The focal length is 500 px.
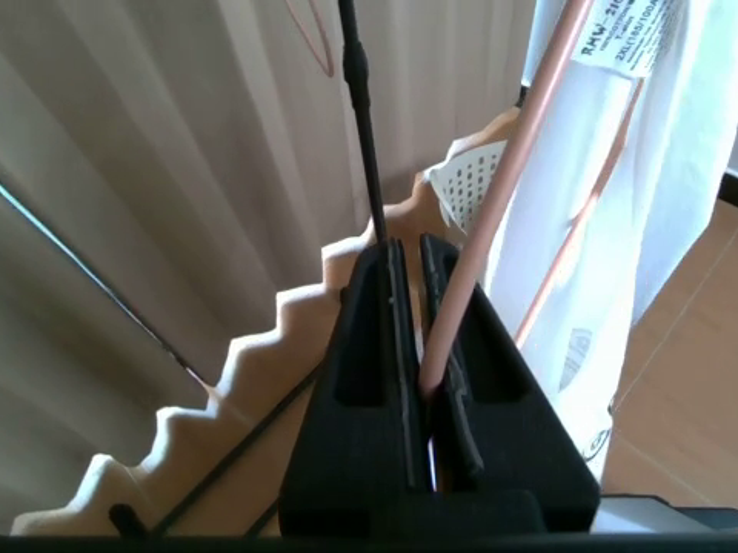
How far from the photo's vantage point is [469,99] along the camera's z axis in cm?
138.4

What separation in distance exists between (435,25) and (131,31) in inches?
25.99

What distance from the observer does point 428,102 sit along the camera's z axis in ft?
4.097

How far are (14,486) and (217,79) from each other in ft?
2.832

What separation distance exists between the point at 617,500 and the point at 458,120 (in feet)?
3.337

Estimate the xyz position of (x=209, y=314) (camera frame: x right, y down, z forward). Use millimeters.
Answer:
(-356, 84, 1125)

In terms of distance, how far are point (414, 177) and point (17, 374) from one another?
3.392 ft

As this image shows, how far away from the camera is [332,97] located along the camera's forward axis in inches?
39.43

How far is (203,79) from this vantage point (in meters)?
0.777

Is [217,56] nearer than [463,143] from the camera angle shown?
Yes

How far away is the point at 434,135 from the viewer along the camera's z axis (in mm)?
1370

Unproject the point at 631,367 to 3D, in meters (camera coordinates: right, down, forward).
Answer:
(0.615, 0.214, 1.161)

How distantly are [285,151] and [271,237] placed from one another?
0.210 meters

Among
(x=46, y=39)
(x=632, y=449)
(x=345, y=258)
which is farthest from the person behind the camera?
(x=345, y=258)

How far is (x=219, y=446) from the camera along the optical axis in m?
1.169

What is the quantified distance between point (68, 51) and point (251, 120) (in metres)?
0.315

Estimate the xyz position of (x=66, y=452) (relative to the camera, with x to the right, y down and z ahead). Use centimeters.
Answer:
(-61.8, 36.1, 101.9)

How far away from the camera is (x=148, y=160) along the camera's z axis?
79.1 cm

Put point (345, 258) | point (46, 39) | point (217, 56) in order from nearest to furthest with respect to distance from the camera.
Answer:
point (46, 39)
point (217, 56)
point (345, 258)

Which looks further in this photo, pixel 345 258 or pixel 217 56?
pixel 345 258

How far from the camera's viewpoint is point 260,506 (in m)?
1.084

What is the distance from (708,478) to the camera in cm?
100.0

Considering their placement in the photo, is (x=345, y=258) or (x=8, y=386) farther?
(x=345, y=258)
